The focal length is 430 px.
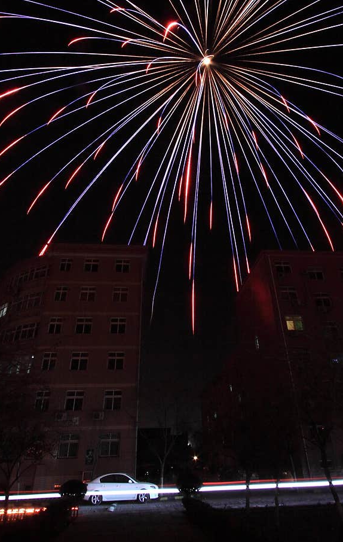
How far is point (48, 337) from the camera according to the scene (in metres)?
36.4

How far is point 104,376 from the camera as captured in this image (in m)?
35.9

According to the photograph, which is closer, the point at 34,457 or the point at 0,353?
the point at 0,353

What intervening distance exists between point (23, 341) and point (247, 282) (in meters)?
25.3

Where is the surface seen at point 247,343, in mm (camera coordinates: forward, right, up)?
(47862, 8127, -7582)

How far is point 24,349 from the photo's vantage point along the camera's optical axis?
57.0 feet

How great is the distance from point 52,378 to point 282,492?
1807cm

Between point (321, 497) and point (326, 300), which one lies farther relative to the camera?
point (326, 300)

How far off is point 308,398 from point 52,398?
2276cm

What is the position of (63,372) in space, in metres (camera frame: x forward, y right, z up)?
(35.46, -8.55, -7.93)

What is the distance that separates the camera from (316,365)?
17.4 metres

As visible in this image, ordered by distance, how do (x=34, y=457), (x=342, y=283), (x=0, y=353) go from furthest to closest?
(x=342, y=283)
(x=34, y=457)
(x=0, y=353)

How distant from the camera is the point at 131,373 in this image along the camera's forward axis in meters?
36.4

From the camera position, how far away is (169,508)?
2084 centimetres

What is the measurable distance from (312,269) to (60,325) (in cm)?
2412

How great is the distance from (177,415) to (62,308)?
20.4 meters

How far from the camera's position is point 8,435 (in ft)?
56.1

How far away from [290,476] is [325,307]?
14239 mm

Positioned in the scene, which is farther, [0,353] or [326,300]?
[326,300]

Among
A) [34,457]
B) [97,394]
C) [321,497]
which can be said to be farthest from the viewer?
[97,394]

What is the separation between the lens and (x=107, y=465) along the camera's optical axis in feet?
111

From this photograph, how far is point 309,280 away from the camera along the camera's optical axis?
41.8 meters

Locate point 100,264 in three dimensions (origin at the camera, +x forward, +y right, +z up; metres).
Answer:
(39.68, -6.49, 0.70)
